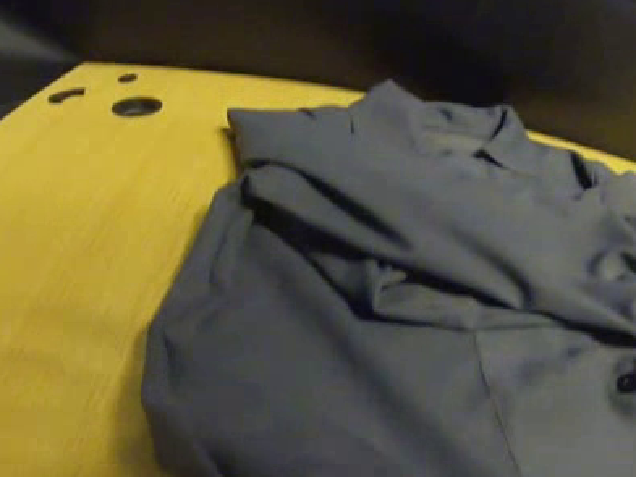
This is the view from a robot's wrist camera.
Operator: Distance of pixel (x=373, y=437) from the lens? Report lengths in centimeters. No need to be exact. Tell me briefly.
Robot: 24 centimeters.
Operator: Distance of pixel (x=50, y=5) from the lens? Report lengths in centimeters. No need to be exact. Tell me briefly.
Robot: 51 centimeters.
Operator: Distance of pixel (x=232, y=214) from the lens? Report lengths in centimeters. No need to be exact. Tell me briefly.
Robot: 35 centimeters.
